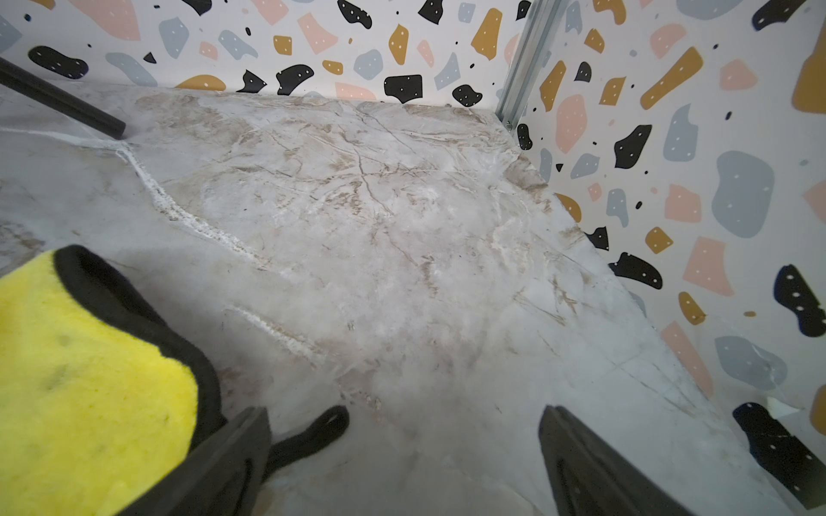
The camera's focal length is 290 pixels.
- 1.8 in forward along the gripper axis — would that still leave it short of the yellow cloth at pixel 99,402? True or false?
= False.
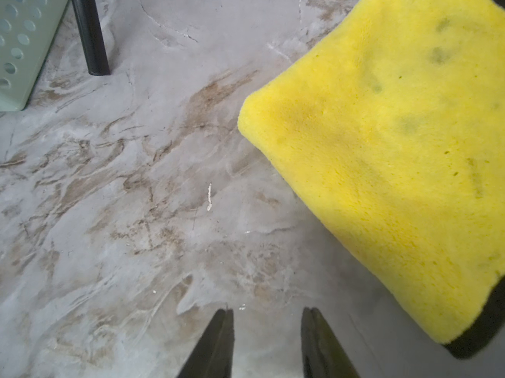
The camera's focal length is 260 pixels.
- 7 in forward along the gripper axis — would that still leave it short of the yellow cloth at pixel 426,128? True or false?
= False.
